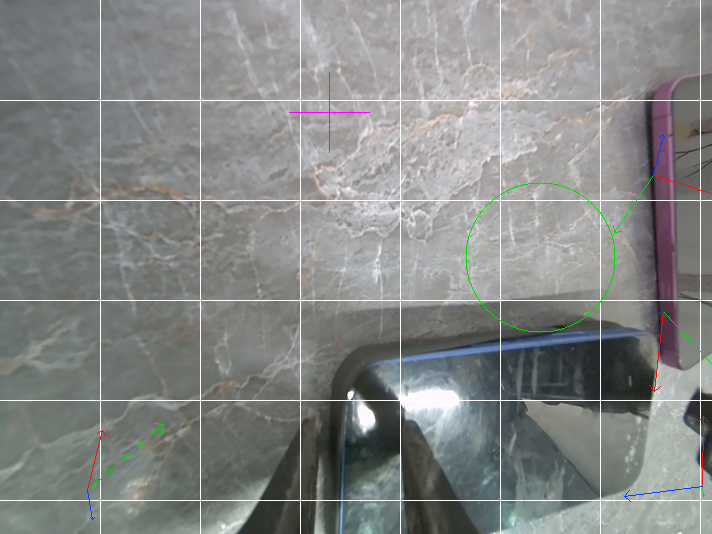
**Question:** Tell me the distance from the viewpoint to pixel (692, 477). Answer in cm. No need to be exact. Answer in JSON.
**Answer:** {"result_cm": 19}

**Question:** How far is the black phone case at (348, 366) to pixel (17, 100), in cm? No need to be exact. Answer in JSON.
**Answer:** {"result_cm": 10}

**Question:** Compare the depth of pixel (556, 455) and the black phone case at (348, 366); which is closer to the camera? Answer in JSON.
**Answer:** {"result": "black phone case at (348, 366)"}

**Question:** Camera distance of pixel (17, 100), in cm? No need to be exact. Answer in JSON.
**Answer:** {"result_cm": 7}

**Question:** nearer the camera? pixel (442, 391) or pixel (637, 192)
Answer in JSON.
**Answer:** {"result": "pixel (442, 391)"}

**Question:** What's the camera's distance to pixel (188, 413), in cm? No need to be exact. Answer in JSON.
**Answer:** {"result_cm": 9}

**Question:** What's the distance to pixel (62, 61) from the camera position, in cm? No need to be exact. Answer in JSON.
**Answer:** {"result_cm": 7}

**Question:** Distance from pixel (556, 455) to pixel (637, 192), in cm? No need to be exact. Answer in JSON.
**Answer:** {"result_cm": 13}

